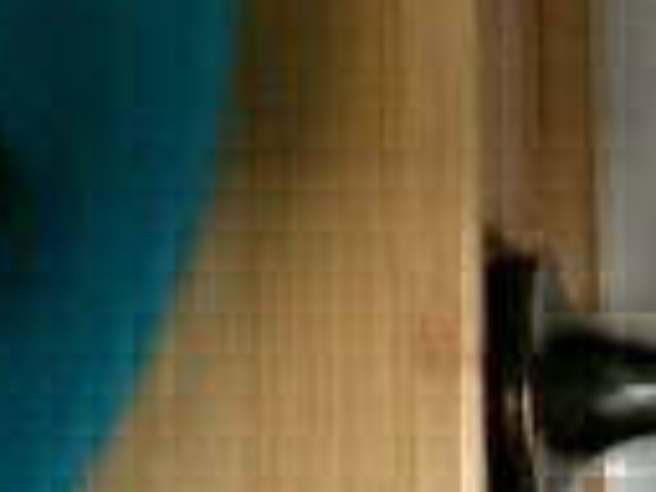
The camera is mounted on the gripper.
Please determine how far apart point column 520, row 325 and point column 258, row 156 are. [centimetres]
4.6 cm
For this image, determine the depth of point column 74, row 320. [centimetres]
19.3 cm
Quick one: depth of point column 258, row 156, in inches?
8.2 in
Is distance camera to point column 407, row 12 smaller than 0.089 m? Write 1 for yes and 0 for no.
0
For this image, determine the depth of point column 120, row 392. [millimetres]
185 mm
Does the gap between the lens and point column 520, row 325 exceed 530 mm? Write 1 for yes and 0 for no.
0
